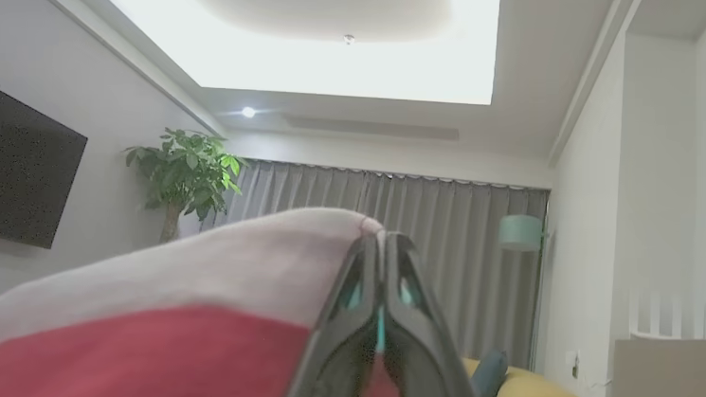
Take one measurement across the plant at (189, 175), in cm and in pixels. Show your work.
True size ≈ 73.0 cm
Endpoints: (166, 129), (208, 213)
Apparent size = sqrt((208 - 166)^2 + (213 - 129)^2) = 94 px
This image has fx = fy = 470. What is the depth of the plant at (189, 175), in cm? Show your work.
Depth = focal length * true size / apparent size = 470 * 73.0 / 94 = 365.0 cm
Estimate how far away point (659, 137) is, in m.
1.89
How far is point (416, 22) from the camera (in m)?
2.68
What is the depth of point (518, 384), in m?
1.92
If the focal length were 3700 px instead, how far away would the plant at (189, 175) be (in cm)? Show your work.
Depth = focal length * true size / apparent size = 3700 * 73.0 / 94 = 2873.4 cm
